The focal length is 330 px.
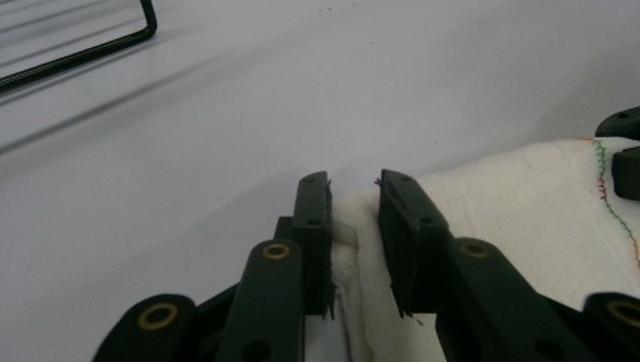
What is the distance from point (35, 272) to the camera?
95 millimetres

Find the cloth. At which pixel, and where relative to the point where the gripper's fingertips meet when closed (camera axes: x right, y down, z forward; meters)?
(529, 204), offset (0.057, 0.000, -0.010)

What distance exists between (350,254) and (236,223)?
0.041 m

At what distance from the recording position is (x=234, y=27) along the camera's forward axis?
15.6cm

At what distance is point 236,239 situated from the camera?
109 mm

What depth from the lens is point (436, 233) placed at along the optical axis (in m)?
0.070

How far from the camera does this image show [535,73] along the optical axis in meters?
0.176

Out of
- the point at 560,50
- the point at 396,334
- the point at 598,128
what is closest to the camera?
the point at 396,334

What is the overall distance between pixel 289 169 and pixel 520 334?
3.59 inches

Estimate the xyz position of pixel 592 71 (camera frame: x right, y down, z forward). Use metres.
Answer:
(0.154, -0.062, 0.185)

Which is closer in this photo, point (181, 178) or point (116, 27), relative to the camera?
point (181, 178)

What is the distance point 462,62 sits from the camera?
0.559ft

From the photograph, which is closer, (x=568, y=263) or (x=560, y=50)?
(x=568, y=263)

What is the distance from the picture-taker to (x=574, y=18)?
0.685 feet

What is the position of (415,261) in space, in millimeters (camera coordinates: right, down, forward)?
(21, 18, 72)

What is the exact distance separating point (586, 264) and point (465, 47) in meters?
0.126

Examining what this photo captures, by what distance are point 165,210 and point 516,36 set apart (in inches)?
8.15

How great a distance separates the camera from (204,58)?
14.4 cm
